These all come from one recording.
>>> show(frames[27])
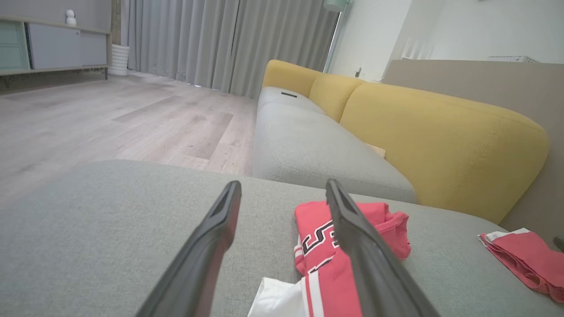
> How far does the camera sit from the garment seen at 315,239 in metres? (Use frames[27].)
0.26
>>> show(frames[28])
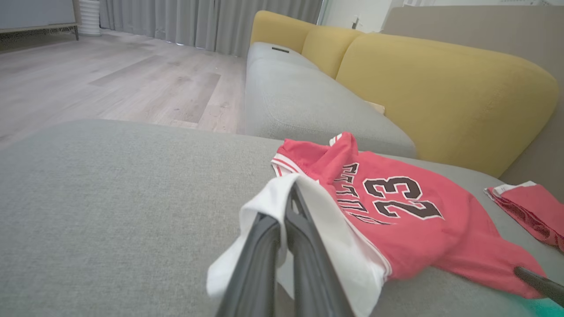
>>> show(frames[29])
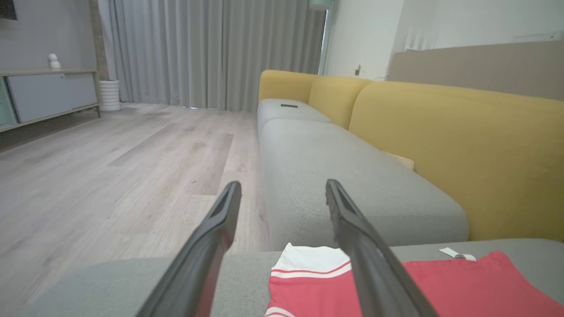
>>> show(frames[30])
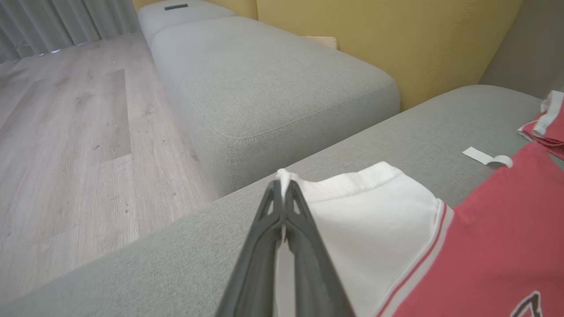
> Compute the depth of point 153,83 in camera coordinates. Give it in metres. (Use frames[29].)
3.22
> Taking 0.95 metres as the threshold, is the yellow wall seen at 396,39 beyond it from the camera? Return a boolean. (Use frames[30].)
False
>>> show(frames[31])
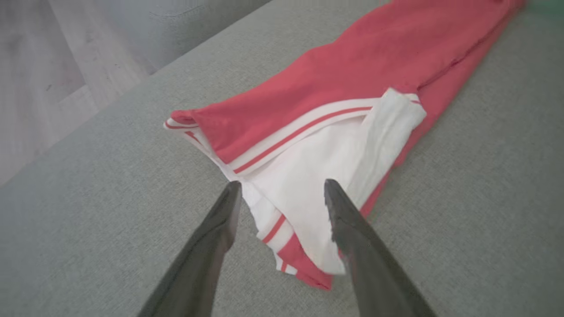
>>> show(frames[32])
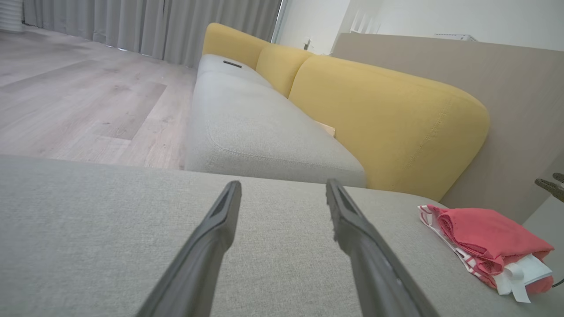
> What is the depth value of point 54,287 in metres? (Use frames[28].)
0.14
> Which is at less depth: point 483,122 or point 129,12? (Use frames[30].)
point 483,122
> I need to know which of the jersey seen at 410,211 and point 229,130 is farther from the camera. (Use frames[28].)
point 229,130
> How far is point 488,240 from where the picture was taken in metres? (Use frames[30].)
0.19
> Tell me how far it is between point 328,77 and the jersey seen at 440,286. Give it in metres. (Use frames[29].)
2.22
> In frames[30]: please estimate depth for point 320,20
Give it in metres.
0.84
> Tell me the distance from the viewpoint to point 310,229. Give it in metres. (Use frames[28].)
0.07
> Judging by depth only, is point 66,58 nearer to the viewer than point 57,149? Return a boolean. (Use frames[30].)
False
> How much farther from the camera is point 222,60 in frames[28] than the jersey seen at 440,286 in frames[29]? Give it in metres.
2.50
